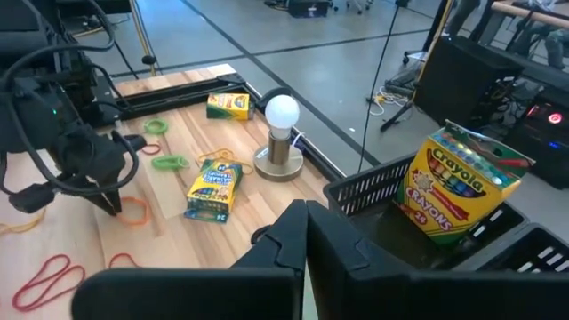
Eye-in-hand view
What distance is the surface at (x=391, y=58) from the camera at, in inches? ~132.3 in.
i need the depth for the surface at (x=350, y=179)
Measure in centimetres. ~26.9 cm.
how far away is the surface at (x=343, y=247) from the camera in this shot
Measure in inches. ~2.7 in.
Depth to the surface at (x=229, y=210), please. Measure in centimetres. ~47.7 cm.
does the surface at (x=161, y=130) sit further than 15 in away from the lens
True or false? True.
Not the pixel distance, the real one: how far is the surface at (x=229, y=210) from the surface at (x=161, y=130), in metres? ~0.278 m.
